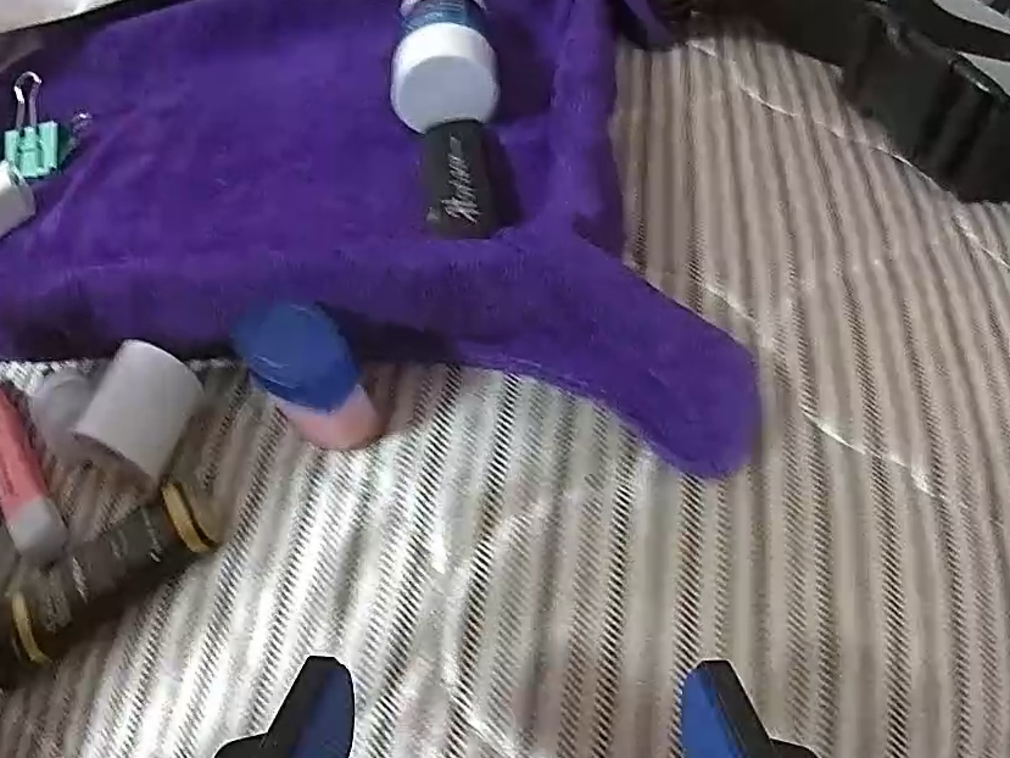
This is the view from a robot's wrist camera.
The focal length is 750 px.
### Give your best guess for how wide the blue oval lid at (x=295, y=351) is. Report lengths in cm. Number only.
2.2

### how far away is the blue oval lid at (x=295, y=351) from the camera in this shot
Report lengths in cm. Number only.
16.6

